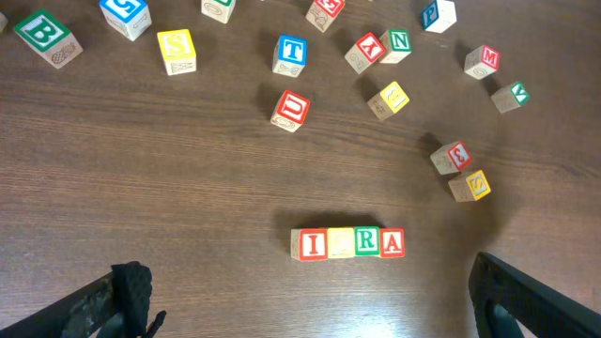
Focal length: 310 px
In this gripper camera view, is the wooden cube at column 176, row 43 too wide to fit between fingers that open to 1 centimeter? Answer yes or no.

yes

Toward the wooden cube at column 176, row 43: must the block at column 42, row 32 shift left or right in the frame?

right

